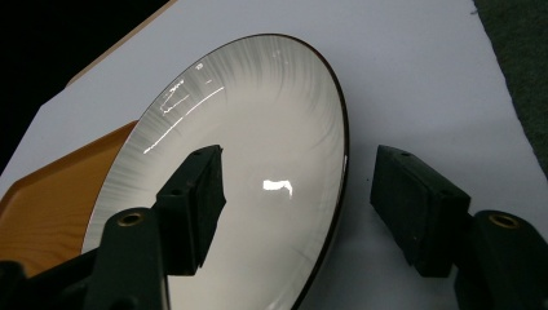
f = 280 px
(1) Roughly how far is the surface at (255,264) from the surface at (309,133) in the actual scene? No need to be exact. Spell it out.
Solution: Seven centimetres.
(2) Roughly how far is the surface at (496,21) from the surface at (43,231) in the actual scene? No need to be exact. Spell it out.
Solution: Forty-two centimetres.
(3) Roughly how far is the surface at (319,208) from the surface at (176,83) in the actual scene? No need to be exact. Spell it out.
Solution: Fourteen centimetres.
